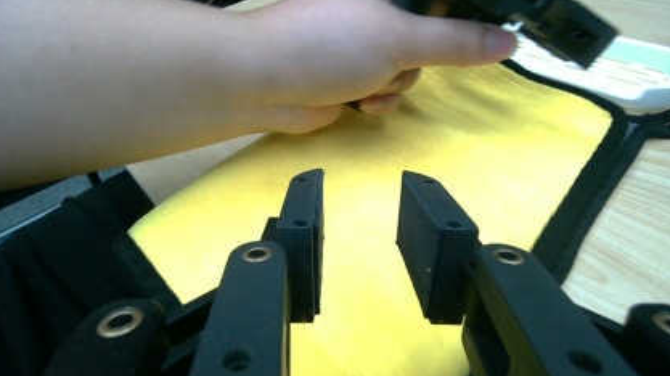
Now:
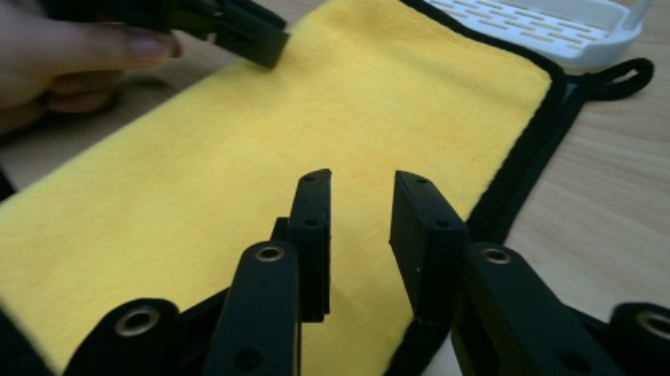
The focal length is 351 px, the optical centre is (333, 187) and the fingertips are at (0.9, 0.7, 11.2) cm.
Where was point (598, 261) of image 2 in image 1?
[664, 283]
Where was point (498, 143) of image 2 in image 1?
[564, 174]
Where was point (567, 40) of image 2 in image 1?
[627, 83]
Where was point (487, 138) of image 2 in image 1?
[554, 170]
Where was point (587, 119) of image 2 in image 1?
[649, 156]
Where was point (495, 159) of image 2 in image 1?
[562, 188]
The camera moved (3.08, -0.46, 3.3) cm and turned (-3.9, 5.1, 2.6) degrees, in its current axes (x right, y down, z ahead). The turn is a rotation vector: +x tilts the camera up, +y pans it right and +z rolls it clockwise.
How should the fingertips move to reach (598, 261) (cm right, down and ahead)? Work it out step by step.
Match in image 1: (664, 283)
Lens distortion: small
Without the rotation = (664, 283) rotated by (3.9, -5.1, -2.6) degrees = (608, 239)
Parallax in y = 239 - 261 = -22 px
Pixels from centre = 239 - 187 = 52 px
Depth = (focal length * move down - pixels from centre * move ahead) / parallax = (351 * (-0.46) - 52 * 3.3) / (-22) = (-161.46 - 171.6) / (-22) = -333.06 / (-22) = 15.1 cm
Right of the camera = (x - centre x) * depth / focal length = (598 - 333) * 15.1 / 351 = 11.4 cm
Down from the camera = (y - centre y) * depth / focal length = (261 - 187) * 15.1 / 351 = 3.2 cm
Offset = (right, down, depth) - fingertips = (11.4, 3.2, 15.1) - (0.9, 0.7, 11.2) = (10.5, 2.5, 3.9) cm
Between the fingers? no
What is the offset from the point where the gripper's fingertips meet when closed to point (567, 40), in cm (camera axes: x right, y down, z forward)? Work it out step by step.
Match in image 1: (627, 83)
Lens distortion: small
Without the rotation = (627, 83) rotated by (3.9, -5.1, -2.6) degrees = (578, 52)
Parallax in y = 52 - 40 = 12 px
Pixels from centre = 52 - 187 = -135 px
Depth = (focal length * move down - pixels from centre * move ahead) / parallax = (351 * (-0.46) - (-135) * 3.3) / 12 = (-161.46 - (-445.5)) / 12 = 284.04 / 12 = 23.7 cm
Right of the camera: about 16.0 cm
Down from the camera: about -10.1 cm
Offset = (right, down, depth) - fingertips = (16.0, -10.1, 23.7) - (0.9, 0.7, 11.2) = (15.1, -10.8, 12.5) cm
Between the fingers? no
